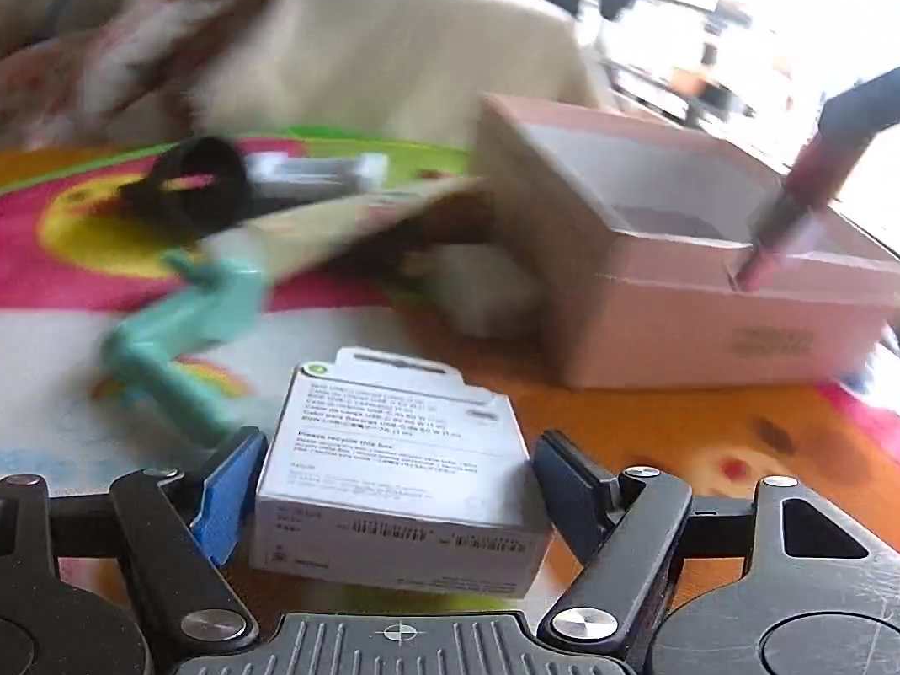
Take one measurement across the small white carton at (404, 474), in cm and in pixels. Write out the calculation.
Actual size: about 5.6 cm
Opposite edges: (269, 451), (541, 498)
Size in pixels = sqrt((541 - 269)^2 + (498 - 451)^2) = 276 px
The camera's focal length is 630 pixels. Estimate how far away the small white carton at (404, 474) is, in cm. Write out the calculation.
Depth = focal length * actual size / size in pixels = 630 * 5.6 / 276 = 12.8 cm
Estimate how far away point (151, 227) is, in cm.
28.9
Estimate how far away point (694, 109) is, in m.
2.25
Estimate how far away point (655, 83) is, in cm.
226.4
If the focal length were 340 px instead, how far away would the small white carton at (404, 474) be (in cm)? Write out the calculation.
Depth = focal length * actual size / size in pixels = 340 * 5.6 / 276 = 6.9 cm
